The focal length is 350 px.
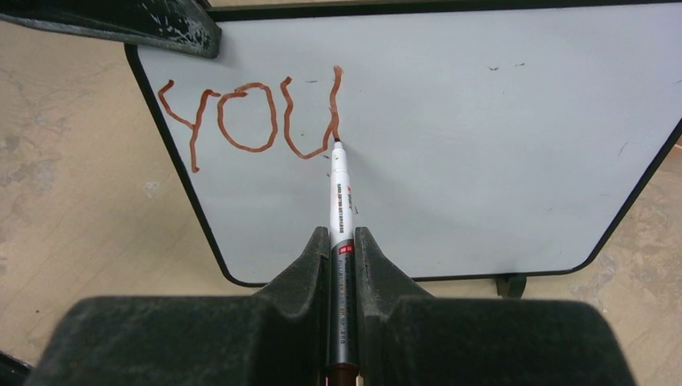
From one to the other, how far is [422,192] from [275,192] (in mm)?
95

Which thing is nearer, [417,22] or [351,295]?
[351,295]

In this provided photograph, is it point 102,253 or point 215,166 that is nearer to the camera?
point 215,166

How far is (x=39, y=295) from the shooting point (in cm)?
31.1

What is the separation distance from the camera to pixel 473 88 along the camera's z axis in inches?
7.09

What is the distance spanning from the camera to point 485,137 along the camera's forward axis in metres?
0.20

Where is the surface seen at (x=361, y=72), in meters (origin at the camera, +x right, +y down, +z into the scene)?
(0.007, -0.063, 0.173)

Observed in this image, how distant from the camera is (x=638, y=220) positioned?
12.82 inches

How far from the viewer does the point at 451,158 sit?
0.21 metres

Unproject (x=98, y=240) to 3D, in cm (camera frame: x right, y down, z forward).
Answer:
(-23.3, 3.9, 32.3)

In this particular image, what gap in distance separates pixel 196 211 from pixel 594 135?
0.25 meters

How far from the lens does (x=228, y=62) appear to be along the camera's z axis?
0.17 meters

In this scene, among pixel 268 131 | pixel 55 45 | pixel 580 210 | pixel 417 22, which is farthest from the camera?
pixel 55 45

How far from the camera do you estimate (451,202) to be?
232 millimetres

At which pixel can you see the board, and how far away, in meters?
(482, 145), 0.203 meters

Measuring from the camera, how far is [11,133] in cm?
34.9

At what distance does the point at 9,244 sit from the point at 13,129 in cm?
11.9

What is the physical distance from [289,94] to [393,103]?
0.05 meters
